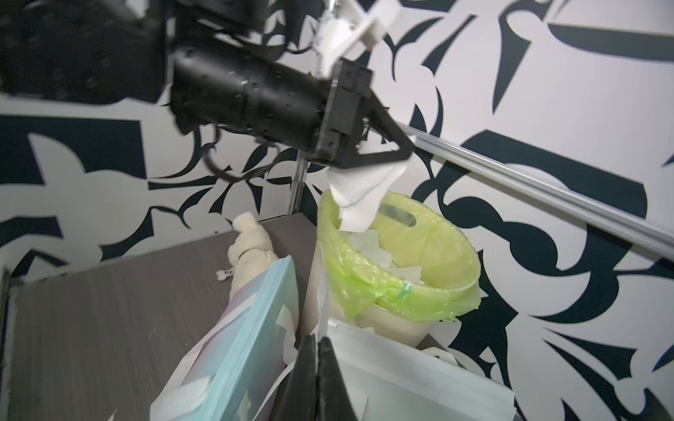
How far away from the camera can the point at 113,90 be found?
5.70 inches

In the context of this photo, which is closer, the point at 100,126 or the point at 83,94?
the point at 83,94

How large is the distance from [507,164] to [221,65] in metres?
0.522

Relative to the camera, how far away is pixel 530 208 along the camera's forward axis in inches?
17.87

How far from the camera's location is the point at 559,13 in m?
0.378

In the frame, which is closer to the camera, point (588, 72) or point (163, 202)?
point (588, 72)

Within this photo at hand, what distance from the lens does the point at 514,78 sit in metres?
0.429

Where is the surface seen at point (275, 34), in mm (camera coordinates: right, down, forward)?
(-124, -416, 590)

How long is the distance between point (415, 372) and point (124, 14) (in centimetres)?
35.2

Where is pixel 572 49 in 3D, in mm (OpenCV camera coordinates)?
(394, -242, 375)

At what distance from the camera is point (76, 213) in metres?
0.510

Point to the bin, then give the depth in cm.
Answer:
(470,263), 37.1 cm

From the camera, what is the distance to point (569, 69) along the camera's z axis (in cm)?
38.1

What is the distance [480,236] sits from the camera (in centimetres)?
52.4

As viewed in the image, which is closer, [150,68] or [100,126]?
[150,68]

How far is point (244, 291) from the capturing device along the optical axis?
1.175 feet

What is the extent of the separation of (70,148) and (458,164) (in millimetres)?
778

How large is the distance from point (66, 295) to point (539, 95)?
0.949m
